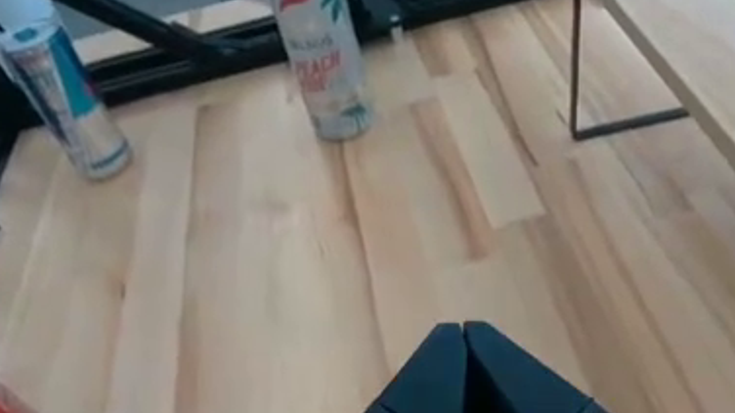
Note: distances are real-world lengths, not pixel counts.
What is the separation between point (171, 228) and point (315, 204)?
0.12m

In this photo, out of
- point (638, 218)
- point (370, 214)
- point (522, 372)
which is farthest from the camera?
point (370, 214)

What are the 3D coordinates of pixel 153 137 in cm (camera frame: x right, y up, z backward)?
(-20.6, 6.6, -63.3)

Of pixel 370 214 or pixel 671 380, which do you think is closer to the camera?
pixel 671 380

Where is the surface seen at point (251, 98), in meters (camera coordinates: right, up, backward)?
(-0.114, 0.106, -0.646)

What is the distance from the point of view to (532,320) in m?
0.39

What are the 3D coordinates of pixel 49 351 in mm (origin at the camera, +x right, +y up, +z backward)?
(-226, -104, -462)

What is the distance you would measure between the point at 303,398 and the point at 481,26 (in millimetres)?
433

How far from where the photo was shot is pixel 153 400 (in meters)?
0.41

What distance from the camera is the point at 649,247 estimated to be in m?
0.41

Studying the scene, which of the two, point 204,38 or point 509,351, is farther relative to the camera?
point 204,38

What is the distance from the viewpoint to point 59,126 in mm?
560

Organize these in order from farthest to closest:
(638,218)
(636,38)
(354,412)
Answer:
(638,218), (354,412), (636,38)

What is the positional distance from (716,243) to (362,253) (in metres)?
0.24

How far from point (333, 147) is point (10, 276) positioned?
0.931 feet

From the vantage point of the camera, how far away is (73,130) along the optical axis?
561 millimetres

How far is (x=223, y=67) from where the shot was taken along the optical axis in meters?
0.68

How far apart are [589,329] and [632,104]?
23.1 cm

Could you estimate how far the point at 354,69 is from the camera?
1.728 feet

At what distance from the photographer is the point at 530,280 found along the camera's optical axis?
0.41 meters

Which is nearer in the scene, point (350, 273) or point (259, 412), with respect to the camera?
point (259, 412)

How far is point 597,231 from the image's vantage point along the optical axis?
433 mm

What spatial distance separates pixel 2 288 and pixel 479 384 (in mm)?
534
